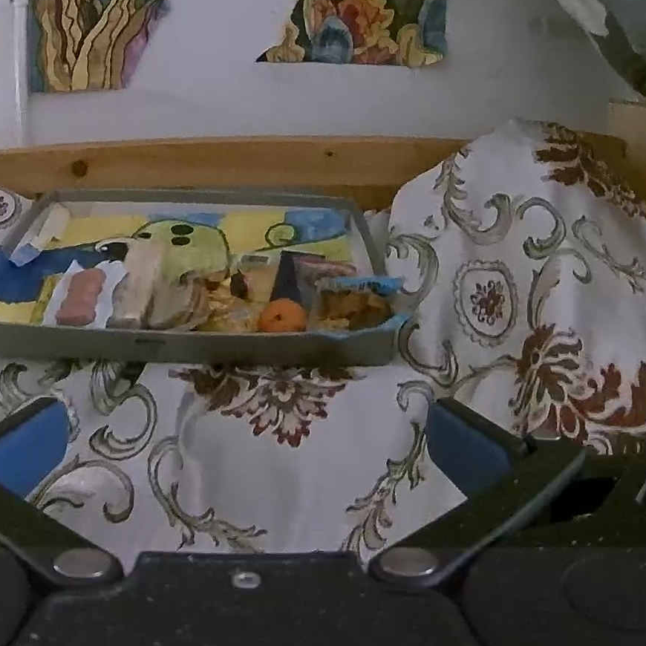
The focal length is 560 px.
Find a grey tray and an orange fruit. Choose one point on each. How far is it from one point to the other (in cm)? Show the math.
Grey tray: at (182, 348), depth ~ 41.3 cm
Orange fruit: at (282, 315), depth ~ 41.1 cm
Gap across the image ~ 7.9 cm
Depth gap = 41.3 - 41.1 = 0.2 cm
Total distance = sqrt(gap across the image**2 + depth gap**2) = sqrt(7.9**2 + 0.2**2) = 7.9 cm
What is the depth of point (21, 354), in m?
0.430
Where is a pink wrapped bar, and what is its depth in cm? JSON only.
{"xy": [79, 298], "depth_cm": 44.4}
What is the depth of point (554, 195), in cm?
40.9
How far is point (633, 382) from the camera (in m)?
0.282
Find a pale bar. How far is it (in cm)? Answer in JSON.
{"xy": [137, 289], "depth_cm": 45.8}
